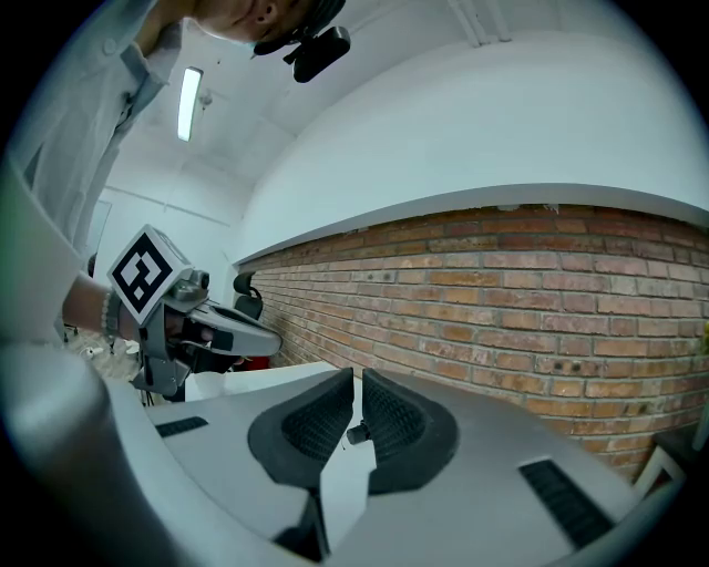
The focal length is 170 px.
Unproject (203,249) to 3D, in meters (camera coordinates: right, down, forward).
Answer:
(-2.811, -0.628, 2.447)

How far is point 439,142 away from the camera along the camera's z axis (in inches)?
19.28

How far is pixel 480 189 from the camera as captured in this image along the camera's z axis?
0.396 m

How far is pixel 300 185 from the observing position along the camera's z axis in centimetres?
122.0

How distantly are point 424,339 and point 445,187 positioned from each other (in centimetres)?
51.5

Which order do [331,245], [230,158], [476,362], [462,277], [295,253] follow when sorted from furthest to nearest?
[230,158]
[295,253]
[331,245]
[462,277]
[476,362]

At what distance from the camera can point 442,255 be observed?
56.9 cm

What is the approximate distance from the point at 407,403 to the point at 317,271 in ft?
3.462

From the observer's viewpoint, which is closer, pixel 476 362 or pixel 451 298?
pixel 476 362

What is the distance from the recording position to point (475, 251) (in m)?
0.493

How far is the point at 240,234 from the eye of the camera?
265.0 centimetres

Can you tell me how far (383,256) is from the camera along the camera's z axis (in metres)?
0.744

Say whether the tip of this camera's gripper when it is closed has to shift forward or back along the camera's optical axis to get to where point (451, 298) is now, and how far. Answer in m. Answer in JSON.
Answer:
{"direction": "forward", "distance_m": 0.415}

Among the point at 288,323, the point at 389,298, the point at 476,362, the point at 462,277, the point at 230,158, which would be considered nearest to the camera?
the point at 476,362

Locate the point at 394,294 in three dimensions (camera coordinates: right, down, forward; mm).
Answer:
(161, 42, 671)

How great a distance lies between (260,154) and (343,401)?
344.3 cm

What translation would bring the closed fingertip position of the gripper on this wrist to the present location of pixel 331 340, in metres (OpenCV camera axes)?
(-0.119, 0.252, 0.761)

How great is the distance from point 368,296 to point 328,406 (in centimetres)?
68.9

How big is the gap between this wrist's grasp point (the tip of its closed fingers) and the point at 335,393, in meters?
0.026

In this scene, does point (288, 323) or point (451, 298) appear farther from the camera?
point (288, 323)

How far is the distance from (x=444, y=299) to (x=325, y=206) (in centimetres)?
77.1

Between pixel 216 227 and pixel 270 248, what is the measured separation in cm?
229.3

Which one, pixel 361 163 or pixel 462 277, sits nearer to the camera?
pixel 462 277

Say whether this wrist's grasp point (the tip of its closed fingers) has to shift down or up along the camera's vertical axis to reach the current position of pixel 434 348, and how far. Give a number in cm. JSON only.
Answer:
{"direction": "down", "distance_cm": 16.7}

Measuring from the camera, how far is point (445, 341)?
19.75 inches

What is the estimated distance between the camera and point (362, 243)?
0.846 metres

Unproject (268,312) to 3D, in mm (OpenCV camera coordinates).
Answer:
(-852, 288, 1531)
